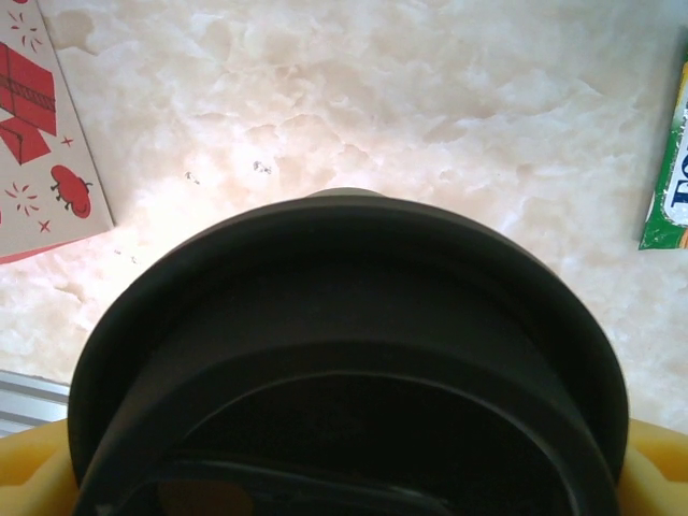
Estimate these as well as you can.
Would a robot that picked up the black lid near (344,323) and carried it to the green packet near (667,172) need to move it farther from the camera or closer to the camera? farther
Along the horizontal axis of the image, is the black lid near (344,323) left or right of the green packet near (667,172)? left
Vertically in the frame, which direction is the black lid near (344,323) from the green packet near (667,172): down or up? down
